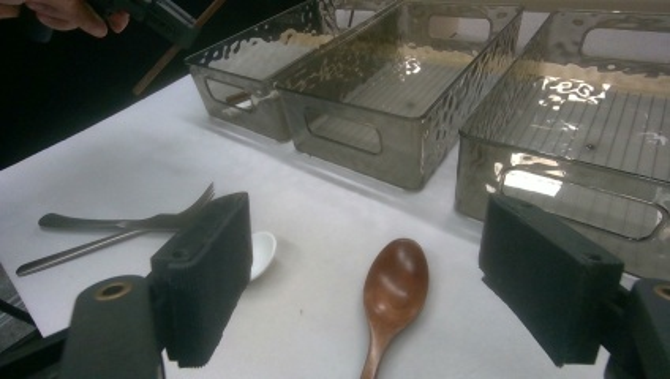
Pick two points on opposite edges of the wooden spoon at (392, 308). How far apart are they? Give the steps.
Actual size ≈ 3.6 cm
Edges: (365, 308), (421, 309)
Apparent size = √((421 − 365)² + (309 − 308)²) = 56 px
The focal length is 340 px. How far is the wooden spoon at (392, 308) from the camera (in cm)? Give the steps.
Depth = focal length × actual size ÷ apparent size = 340 × 3.6 ÷ 56 = 21.9 cm
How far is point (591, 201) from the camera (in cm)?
26.4
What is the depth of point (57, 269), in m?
0.303
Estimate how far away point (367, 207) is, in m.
0.299
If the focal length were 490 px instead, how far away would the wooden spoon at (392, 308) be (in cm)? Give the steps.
Depth = focal length × actual size ÷ apparent size = 490 × 3.6 ÷ 56 = 31.5 cm
